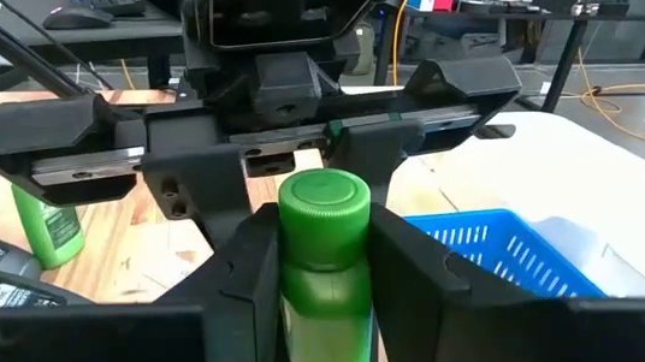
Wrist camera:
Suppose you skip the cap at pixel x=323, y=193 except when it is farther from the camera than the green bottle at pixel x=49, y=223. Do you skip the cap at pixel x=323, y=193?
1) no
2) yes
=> 2
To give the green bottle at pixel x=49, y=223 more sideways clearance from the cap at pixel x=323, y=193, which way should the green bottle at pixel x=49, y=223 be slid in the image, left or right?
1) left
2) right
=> 1
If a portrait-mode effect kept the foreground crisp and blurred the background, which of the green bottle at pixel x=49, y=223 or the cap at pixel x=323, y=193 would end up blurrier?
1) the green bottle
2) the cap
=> 1
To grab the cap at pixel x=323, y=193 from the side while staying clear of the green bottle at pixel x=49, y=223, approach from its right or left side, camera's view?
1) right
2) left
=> 1
